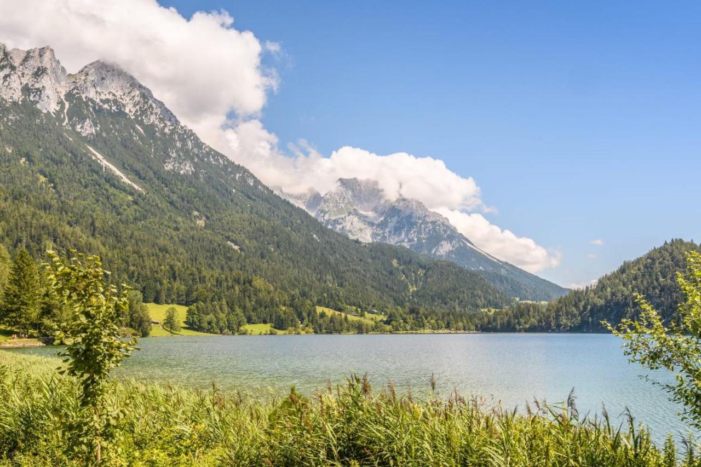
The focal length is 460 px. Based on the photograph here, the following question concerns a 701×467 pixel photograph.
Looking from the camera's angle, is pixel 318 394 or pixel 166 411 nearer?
pixel 318 394

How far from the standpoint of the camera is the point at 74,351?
10.9 m

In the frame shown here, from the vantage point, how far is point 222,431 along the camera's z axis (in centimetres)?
1658

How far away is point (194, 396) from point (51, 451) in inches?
319

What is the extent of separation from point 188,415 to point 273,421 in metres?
4.86

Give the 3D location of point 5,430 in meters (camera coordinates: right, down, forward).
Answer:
(-11.76, 6.72, 15.52)

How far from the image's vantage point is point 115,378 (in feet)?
54.3

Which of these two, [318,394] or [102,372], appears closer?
[102,372]

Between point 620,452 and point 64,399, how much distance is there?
18.0 m

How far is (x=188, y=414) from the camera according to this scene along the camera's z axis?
18.3 metres

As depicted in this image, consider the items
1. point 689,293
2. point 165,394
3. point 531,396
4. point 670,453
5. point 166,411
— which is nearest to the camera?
point 670,453

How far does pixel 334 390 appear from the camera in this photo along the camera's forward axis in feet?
144

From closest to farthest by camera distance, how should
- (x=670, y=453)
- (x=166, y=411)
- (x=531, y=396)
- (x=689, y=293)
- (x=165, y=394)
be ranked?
(x=670, y=453) < (x=689, y=293) < (x=166, y=411) < (x=165, y=394) < (x=531, y=396)

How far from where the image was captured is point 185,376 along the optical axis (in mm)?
57719

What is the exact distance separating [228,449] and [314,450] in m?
3.83

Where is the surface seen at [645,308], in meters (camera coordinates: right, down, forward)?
(9.22, 2.34, 14.23)

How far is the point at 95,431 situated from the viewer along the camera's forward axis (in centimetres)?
1155

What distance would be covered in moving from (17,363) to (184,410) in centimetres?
3145

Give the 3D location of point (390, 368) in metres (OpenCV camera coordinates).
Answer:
(6.82, 23.14, 78.19)

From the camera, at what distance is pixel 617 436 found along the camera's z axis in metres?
10.9

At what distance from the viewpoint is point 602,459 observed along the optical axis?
34.8 ft

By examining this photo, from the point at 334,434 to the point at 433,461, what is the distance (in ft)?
8.90
